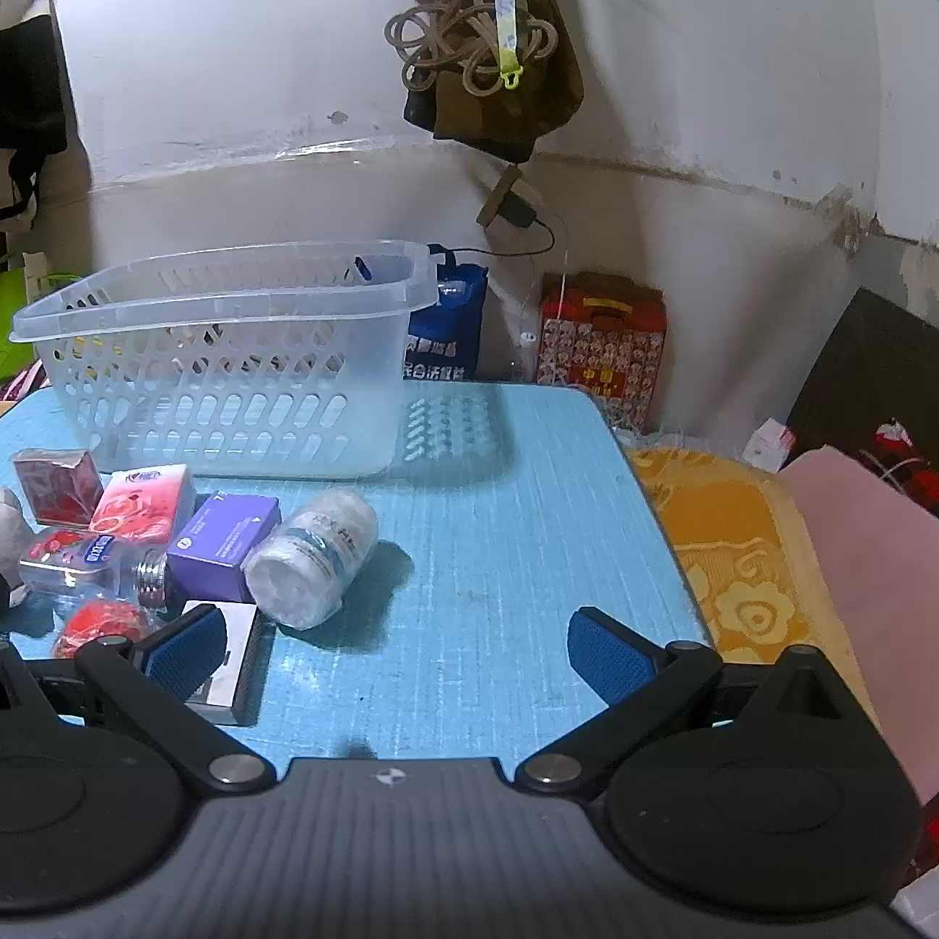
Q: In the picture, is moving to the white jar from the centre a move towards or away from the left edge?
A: towards
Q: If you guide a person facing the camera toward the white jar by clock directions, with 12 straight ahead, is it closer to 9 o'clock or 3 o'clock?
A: 3 o'clock
